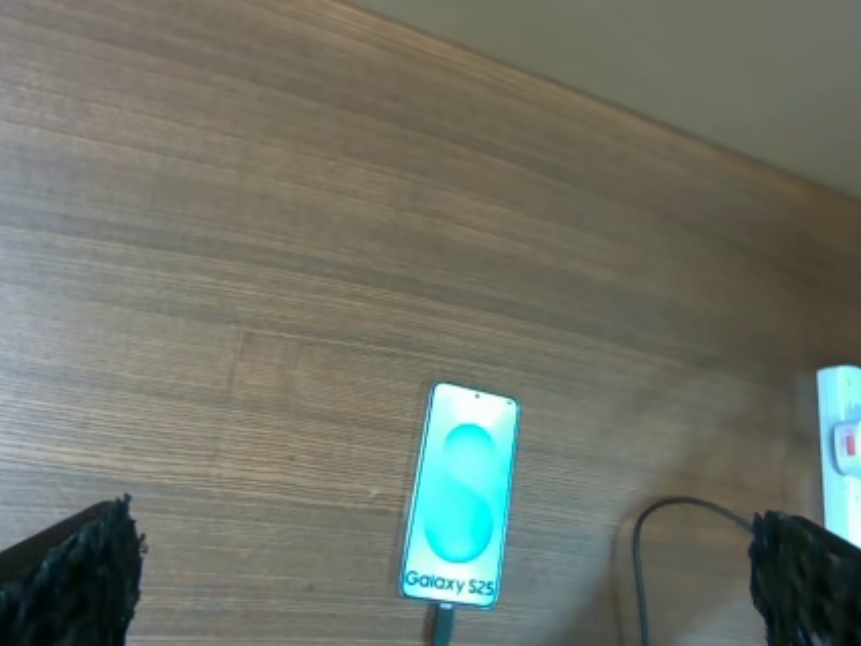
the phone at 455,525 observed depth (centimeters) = 45.2
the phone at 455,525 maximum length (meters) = 0.145
